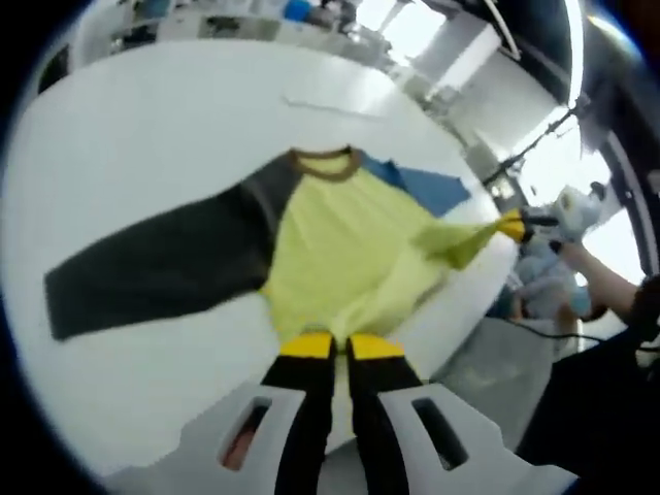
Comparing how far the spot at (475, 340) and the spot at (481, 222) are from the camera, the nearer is the spot at (475, 340).
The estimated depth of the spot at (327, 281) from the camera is 24.9 cm.
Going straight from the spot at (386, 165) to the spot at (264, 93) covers 31.5 cm.
